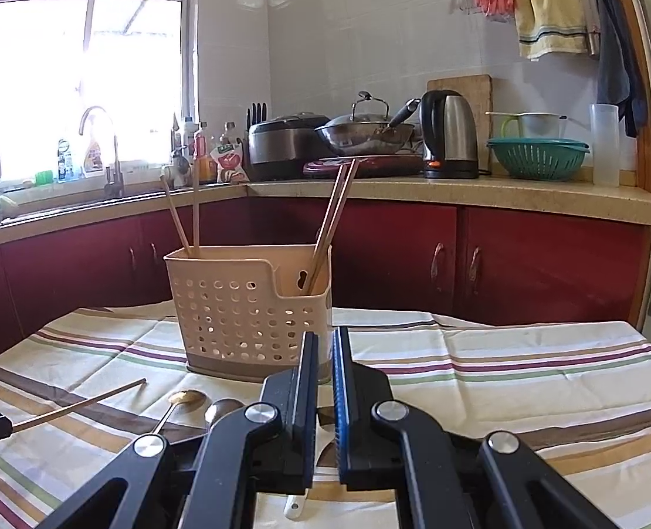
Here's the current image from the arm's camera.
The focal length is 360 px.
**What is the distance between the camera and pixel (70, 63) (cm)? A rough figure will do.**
I'd estimate 110 cm.

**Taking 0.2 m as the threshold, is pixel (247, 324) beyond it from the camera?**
yes

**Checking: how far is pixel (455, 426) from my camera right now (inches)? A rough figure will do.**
I'd say 11 in.

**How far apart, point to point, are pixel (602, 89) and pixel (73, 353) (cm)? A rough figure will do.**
Looks like 134 cm.

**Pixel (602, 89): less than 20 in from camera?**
no

